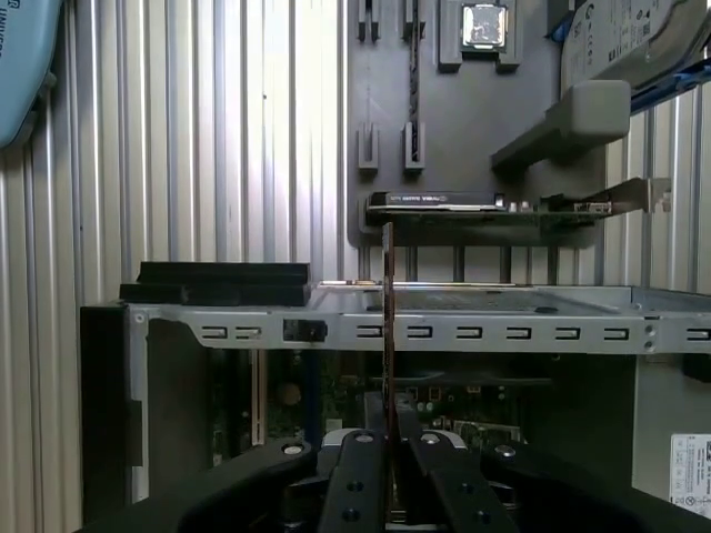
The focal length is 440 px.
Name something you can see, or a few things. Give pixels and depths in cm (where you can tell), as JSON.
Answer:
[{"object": "ram", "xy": [388, 311]}, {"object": "expansion card", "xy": [446, 202], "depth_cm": 28.4}]

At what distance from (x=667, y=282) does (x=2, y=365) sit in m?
0.560

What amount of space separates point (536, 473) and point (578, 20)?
34.1 centimetres

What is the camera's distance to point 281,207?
1.177ft

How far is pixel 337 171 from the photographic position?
1.175ft

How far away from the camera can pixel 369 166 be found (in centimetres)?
33.3

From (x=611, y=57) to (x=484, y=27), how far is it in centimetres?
10.0

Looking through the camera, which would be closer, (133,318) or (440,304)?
(133,318)

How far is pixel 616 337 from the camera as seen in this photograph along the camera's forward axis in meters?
0.195

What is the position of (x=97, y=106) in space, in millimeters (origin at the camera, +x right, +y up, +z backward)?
(-212, 135, -355)

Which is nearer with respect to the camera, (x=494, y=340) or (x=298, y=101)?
(x=494, y=340)

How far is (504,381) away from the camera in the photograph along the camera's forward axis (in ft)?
0.695

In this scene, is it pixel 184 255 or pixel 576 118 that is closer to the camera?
pixel 576 118

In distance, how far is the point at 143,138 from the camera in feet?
1.168

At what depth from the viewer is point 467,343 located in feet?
0.638

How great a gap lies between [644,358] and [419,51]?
0.271 m

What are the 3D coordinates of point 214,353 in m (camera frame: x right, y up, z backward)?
(-0.114, -0.066, -0.353)

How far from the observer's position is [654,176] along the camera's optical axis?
0.362m
